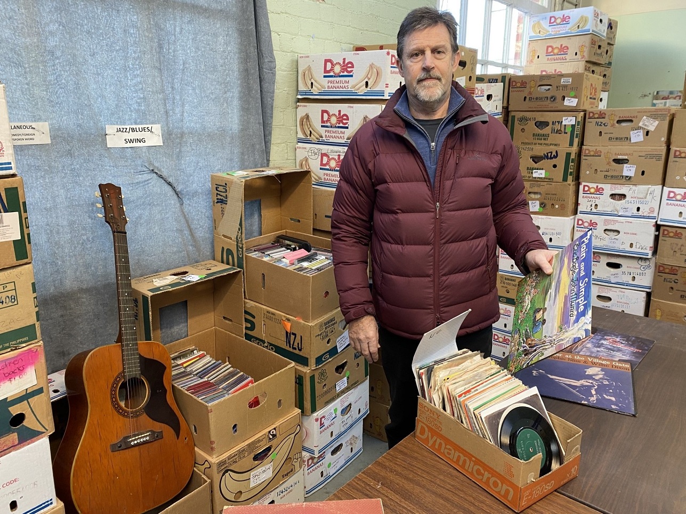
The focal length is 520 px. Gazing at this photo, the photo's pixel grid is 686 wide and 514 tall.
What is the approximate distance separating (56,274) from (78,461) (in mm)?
661

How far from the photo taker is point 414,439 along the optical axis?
1149mm

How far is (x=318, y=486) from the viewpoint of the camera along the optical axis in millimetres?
2270

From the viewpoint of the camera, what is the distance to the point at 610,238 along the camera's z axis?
10.6 ft

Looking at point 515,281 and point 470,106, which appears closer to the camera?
point 470,106

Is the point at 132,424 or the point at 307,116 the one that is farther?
the point at 307,116

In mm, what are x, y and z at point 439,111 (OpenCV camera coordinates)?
(288, -435, 1536)

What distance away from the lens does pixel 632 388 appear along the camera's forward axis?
1.39 metres

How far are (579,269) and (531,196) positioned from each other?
7.32 feet

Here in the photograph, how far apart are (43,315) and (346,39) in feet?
6.74

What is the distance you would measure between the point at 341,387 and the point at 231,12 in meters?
1.70

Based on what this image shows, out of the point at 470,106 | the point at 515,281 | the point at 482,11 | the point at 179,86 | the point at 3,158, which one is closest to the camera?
the point at 3,158

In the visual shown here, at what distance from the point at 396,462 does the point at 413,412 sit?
58 cm

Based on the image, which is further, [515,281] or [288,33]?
[515,281]

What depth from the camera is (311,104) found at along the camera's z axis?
8.38ft

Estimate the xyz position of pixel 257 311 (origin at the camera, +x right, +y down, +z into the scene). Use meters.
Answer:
(-0.37, 0.23, 2.20)

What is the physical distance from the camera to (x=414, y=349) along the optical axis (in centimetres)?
159

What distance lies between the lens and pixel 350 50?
290 cm

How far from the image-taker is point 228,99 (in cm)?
228

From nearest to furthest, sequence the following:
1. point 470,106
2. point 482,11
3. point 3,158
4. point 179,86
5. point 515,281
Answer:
point 3,158 → point 470,106 → point 179,86 → point 515,281 → point 482,11

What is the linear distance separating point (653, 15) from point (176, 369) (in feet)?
21.2

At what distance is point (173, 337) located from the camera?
223 cm

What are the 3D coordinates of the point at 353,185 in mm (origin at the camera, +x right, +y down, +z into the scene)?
(31, -218, 1574)
